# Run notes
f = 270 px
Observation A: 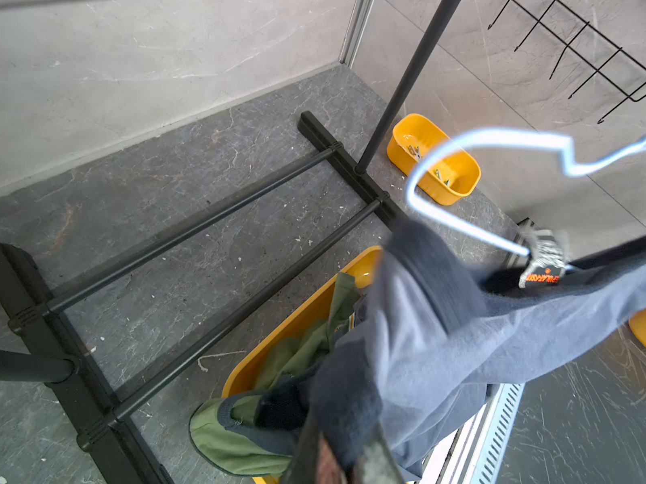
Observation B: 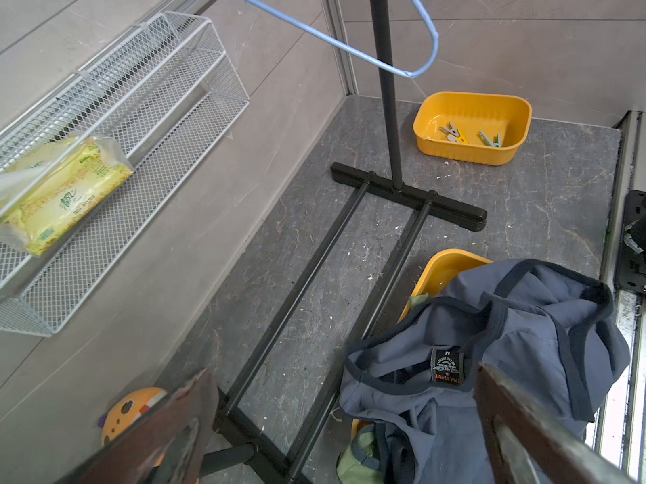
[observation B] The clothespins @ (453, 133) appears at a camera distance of 0.662 m.
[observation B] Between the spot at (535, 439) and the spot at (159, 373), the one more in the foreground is the spot at (535, 439).
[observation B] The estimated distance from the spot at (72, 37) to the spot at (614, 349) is 0.783 m.
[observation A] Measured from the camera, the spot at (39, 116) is 0.432 m away.
